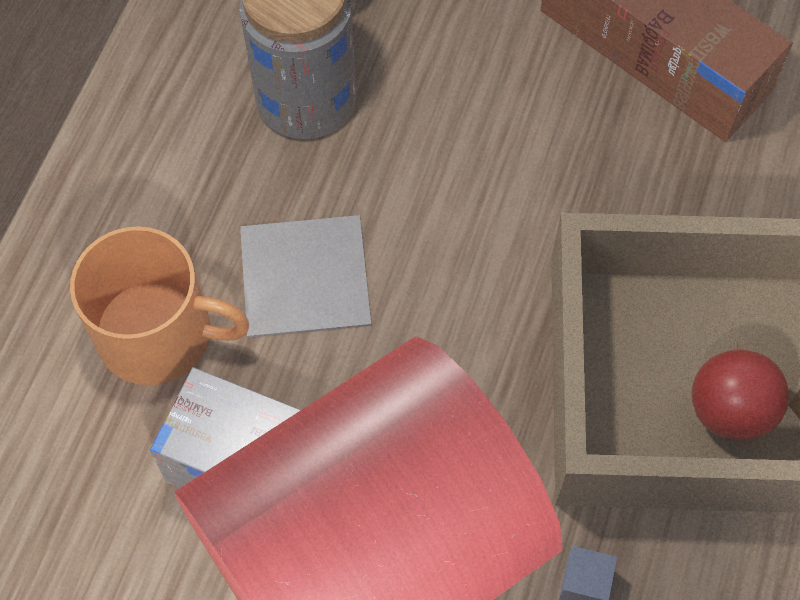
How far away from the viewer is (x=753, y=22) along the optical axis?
109.1cm

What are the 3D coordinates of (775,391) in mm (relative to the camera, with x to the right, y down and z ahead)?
(263, 64, 969)

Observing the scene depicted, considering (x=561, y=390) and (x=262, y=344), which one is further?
(x=262, y=344)

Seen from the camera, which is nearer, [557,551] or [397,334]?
[557,551]

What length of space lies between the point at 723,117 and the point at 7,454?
61.2 centimetres

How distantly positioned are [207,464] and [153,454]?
0.041 meters

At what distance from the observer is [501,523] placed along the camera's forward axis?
0.469 m

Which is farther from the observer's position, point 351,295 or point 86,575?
point 351,295

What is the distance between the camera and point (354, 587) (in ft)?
1.485

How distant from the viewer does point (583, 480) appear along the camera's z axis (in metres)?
0.946

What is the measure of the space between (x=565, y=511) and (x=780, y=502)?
0.151m

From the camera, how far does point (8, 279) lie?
1.080m

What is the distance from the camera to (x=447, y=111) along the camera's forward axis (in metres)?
1.143

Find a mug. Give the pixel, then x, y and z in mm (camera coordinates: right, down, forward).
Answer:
[142,299], at (-199, 0, 1068)

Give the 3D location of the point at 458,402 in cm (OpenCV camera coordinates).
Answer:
(2.0, 3.5, 47.2)

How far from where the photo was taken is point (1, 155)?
73.93 inches

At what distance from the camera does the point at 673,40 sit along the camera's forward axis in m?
1.084

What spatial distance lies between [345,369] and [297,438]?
1.870 ft
